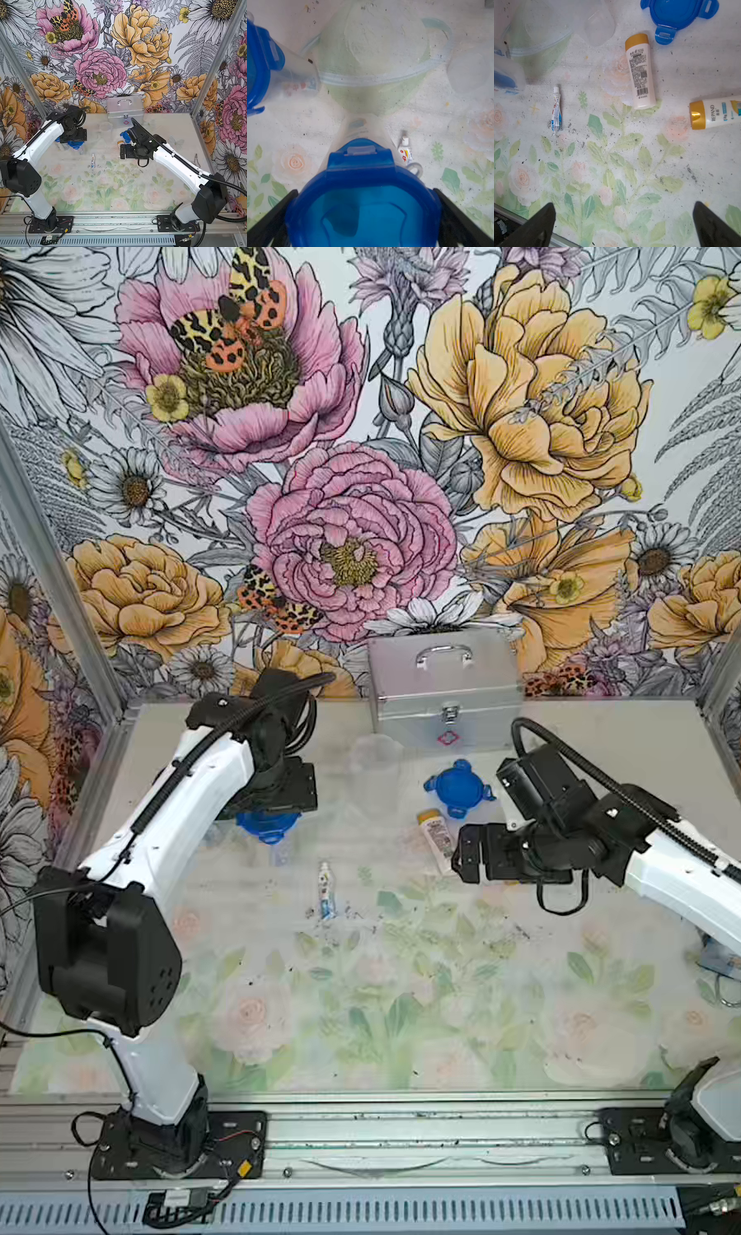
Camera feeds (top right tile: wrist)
> Estimate how far the small tube at (556, 108) sits to the left or right of the gripper tips. No need to be exact.
Left by 15 cm.
> Which way should you move, and how far in each direction, so you point directly at the loose blue lid at (679, 12)? No need to be exact.
Right by 9 cm; up by 15 cm.
> Approach-axis distance from fingertips to the small tube at (556, 108), please. No need to be exact.
~23 cm.
> How far ahead of your fingertips is the loose blue lid at (679, 12), counting only the way the gripper faces? No need to be exact.
~23 cm.
